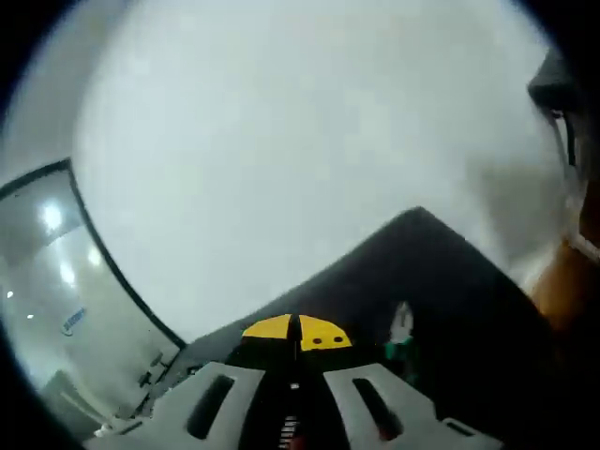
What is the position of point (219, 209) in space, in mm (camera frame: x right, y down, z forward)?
(-207, -38, 496)

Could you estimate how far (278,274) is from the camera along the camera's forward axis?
533 mm

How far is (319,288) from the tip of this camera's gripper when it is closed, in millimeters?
310

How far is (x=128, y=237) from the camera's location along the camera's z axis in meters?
0.636

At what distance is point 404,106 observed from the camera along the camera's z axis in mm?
328

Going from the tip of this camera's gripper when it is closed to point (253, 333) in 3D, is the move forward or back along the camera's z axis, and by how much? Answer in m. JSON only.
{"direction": "back", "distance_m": 0.047}

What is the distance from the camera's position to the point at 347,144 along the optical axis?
387mm

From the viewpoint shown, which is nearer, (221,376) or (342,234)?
(221,376)

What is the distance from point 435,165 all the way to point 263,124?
0.403m

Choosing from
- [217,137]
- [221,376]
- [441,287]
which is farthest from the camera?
[217,137]

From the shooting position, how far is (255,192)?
462 millimetres

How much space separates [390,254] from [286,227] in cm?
25.3

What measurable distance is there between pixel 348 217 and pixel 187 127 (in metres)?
0.479

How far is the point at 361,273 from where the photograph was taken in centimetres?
34.3

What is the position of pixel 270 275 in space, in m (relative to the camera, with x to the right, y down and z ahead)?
(-0.077, 0.144, 0.539)

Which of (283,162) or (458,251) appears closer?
(458,251)

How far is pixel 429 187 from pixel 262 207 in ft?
1.322

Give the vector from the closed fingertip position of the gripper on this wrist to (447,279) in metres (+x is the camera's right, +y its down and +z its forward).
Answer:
(0.164, 0.010, 0.049)

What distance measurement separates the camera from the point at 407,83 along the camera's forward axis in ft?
0.997

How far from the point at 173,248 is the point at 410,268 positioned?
0.680 meters

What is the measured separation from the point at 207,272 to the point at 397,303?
0.564 meters

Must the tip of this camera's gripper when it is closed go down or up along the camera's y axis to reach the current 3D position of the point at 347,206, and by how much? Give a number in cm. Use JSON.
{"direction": "up", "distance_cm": 9.4}

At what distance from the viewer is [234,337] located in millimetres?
533

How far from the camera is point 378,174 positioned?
39.7 centimetres

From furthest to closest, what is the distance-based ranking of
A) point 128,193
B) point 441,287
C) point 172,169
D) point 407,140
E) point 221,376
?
1. point 128,193
2. point 172,169
3. point 407,140
4. point 441,287
5. point 221,376

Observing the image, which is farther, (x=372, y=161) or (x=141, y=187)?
(x=141, y=187)

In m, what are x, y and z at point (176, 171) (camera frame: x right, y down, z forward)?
(-0.349, -0.152, 0.480)
